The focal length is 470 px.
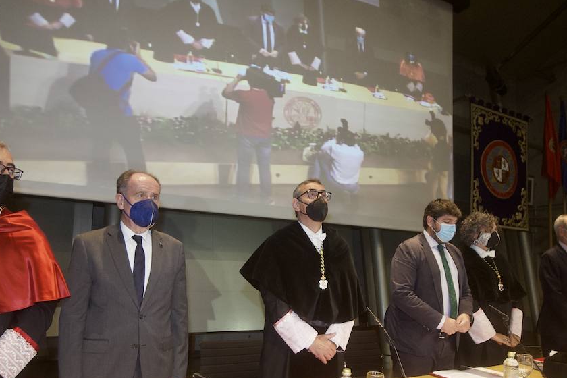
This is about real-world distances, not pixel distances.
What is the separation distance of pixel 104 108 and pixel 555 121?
356 inches

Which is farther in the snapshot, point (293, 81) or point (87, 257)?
point (293, 81)

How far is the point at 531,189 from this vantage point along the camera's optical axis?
28.5 ft

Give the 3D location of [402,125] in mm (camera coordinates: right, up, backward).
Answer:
(1289, 676, -5091)

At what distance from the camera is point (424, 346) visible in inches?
109

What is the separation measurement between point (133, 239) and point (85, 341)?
510mm

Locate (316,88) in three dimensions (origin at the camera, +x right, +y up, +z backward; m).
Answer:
(0.31, 0.95, -4.52)

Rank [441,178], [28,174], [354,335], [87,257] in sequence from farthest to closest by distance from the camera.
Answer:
[441,178]
[28,174]
[354,335]
[87,257]

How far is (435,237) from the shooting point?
308 centimetres

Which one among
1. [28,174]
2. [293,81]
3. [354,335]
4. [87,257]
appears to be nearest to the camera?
[87,257]

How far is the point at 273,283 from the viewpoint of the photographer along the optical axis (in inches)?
98.4

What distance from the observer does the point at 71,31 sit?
11.4 ft

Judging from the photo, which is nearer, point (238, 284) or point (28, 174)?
point (28, 174)

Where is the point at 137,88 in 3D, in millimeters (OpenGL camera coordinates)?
(-1145, 785, -3686)

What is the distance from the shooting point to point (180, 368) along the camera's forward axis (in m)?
2.20

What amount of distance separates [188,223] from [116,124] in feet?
4.98

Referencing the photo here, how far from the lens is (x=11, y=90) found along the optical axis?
10.7 feet

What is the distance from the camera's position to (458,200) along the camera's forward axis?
8126mm

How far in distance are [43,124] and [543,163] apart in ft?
25.0

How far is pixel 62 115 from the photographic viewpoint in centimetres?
339

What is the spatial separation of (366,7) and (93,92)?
10.0ft

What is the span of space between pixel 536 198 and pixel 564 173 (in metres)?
1.51
